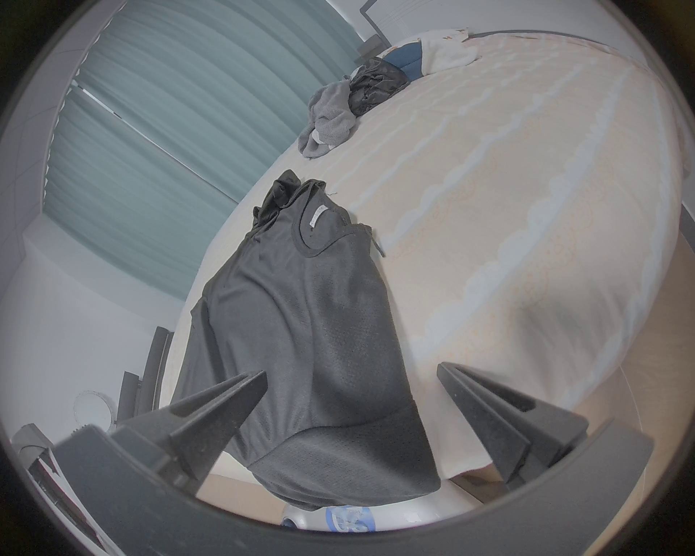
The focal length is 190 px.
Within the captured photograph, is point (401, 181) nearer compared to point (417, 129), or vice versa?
point (401, 181)

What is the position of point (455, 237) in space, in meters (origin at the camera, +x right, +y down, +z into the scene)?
(0.068, -0.026, 0.106)

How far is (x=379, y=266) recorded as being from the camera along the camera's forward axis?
0.448ft

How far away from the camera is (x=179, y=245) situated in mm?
1525

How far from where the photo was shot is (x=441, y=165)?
14.0 cm

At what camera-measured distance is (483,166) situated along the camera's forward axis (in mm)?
111

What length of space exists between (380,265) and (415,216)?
4.7cm

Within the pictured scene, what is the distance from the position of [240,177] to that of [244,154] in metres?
0.200

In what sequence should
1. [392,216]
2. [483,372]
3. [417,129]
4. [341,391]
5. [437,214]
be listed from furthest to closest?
1. [417,129]
2. [392,216]
3. [437,214]
4. [341,391]
5. [483,372]

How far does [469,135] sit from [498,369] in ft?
0.643

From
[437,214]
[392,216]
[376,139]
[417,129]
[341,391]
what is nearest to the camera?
[341,391]

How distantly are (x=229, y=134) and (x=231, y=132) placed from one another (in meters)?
0.026

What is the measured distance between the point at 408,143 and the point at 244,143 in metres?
1.580

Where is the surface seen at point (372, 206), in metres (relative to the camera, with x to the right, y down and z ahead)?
(0.025, -0.070, 0.175)

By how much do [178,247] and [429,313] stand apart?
233.5 cm

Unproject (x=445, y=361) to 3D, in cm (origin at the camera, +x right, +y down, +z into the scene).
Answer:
(4.9, 4.1, 8.2)

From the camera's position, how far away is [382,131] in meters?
0.252

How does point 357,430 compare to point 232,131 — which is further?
point 232,131

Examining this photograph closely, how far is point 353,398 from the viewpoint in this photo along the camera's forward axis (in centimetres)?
9.0

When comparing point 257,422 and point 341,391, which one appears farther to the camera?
point 257,422

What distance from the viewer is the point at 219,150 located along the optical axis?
1.122 meters

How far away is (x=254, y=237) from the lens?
350mm

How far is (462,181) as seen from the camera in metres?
0.120
